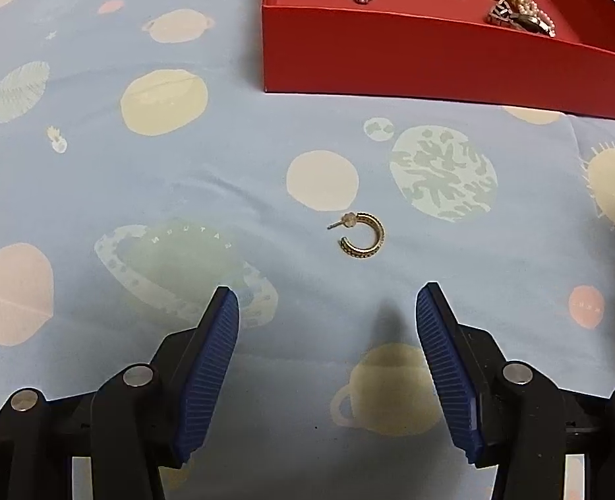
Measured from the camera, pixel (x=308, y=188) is 164 mm away.
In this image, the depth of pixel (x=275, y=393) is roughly 130 mm.
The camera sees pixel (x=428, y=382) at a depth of 133 mm.
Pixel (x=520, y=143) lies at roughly 183 mm from the camera.
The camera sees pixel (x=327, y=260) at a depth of 152 mm.
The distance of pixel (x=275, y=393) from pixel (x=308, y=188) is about 81 mm.
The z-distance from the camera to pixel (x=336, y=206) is 162 mm.
